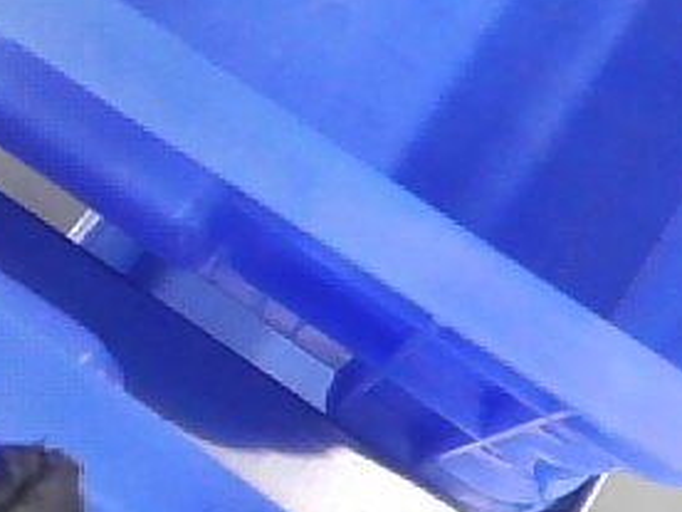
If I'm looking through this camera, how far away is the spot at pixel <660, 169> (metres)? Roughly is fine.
0.38
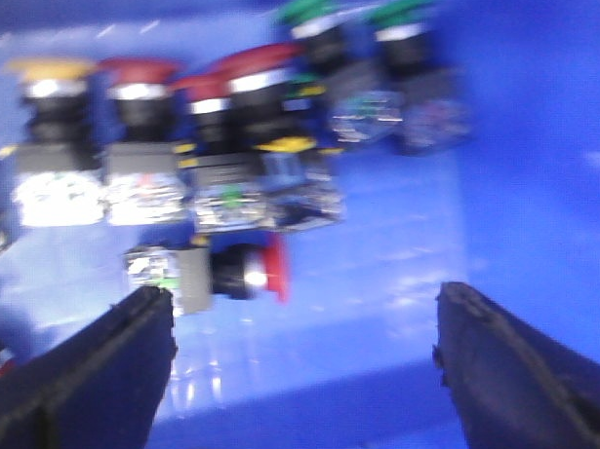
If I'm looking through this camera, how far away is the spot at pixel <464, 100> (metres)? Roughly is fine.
0.25
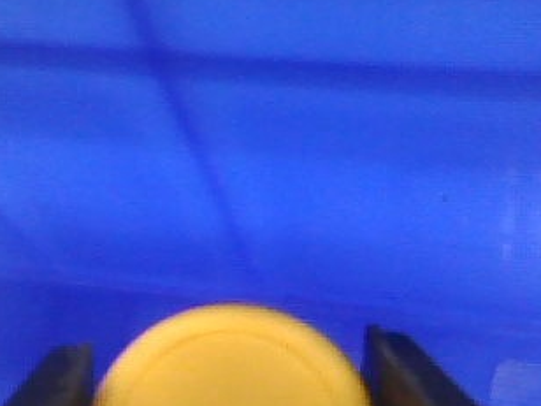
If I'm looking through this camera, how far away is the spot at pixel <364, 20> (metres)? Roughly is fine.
0.13
